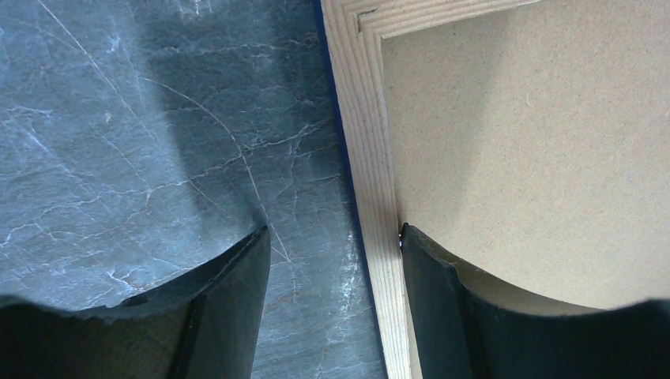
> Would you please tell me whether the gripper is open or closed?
It is open.
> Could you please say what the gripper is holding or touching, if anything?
Possibly touching the wooden frame
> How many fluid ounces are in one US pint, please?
16 US fluid ounces
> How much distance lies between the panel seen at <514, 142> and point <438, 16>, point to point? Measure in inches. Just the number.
2.8
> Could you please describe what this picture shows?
A close-up view from above shows two black gripper fingers over a worn, dark blue-grey surface with pale scratches, next to a flat tan panel with a light wooden frame.
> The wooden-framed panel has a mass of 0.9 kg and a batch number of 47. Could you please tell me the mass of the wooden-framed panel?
The wooden-framed panel has a mass of 0.9 kg.
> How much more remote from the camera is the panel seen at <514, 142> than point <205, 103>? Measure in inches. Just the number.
1.6
